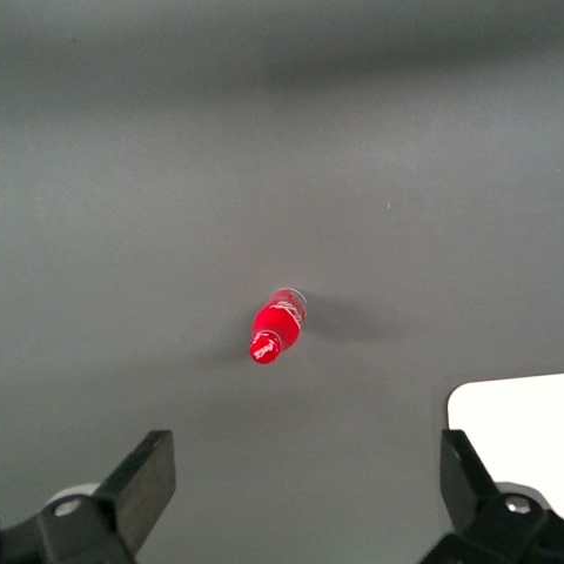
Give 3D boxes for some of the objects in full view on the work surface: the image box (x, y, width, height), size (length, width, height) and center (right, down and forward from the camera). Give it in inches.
- red bottle: [249, 288, 57, 76]; [1.7, 1.7, 7.3]; [0.0, 1.5, 19.8] in

